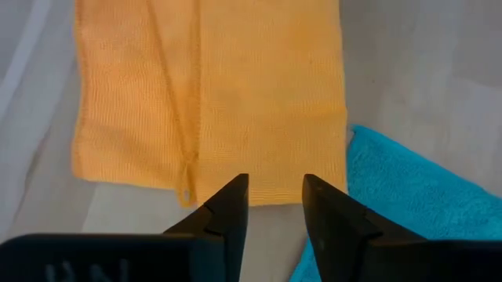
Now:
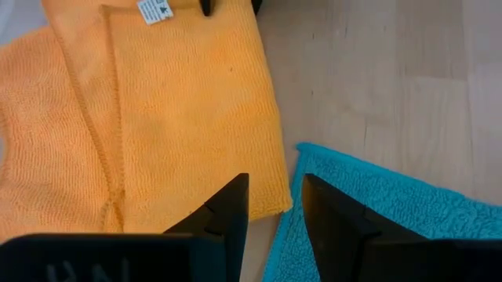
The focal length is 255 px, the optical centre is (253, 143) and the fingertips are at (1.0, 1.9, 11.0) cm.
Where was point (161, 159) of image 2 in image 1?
[235, 132]
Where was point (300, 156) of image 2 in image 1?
[354, 136]
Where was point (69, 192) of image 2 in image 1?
[143, 141]
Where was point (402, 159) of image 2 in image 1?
[440, 152]
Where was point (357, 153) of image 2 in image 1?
[404, 142]
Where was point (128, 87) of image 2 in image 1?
[209, 55]
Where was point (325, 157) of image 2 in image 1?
[377, 142]
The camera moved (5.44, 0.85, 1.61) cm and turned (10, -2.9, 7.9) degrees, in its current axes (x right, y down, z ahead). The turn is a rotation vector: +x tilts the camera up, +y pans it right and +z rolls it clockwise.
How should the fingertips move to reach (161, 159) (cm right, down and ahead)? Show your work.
In image 1: (235, 132)
Lens distortion: small
Corrected for the turn = (235, 132) rotated by (-10, 2.9, -7.9) degrees = (250, 178)
Parallax in x = 250 − 161 = 89 px
Pixels from centre = 250 − 253 = -3 px
Depth = (focal length × move right − pixels from centre × move ahead) ÷ parallax = (255 × 5.44 − (-3) × 1.61) ÷ 89 = (1387.2 − (-4.83)) ÷ 89 = 1392.03 ÷ 89 = 15.6 cm
Right of the camera = (x − centre x) × depth ÷ focal length = (161 − 253) × 15.6 ÷ 255 = -5.6 cm
Down from the camera = (y − centre y) × depth ÷ focal length = (159 − 143) × 15.6 ÷ 255 = 1.0 cm
Offset = (right, down, depth) − fingertips = (-5.6, 1.0, 15.6) − (1.0, 1.9, 11.0) = (-6.6, -0.9, 4.6) cm
Between the fingers? no
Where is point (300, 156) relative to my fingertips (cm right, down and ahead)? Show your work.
In image 1: (354, 136)
Lens distortion: small
Corrected for the turn = (354, 136) rotated by (-10, 2.9, -7.9) degrees = (371, 166)
Parallax in x = 371 − 300 = 71 px
Pixels from centre = 371 − 253 = 118 px
Depth = (focal length × move right − pixels from centre × move ahead) ÷ parallax = (255 × 5.44 − 118 × 1.61) ÷ 71 = (1387.2 − 189.98) ÷ 71 = 1197.22 ÷ 71 = 16.9 cm
Right of the camera = (x − centre x) × depth ÷ focal length = (300 − 253) × 16.9 ÷ 255 = 3.1 cm
Down from the camera = (y − centre y) × depth ÷ focal length = (156 − 143) × 16.9 ÷ 255 = 0.9 cm
Offset = (right, down, depth) − fingertips = (3.1, 0.9, 16.9) − (1.0, 1.9, 11.0) = (2.1, -1.0, 5.9) cm
Between the fingers? no
